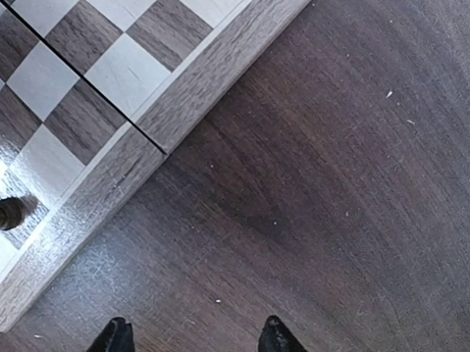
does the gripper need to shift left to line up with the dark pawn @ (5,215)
yes
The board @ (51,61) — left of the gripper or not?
yes
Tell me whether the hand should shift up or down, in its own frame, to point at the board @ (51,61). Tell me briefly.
Move the gripper up.
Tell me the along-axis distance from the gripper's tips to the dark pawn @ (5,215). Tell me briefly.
About 52 millimeters.
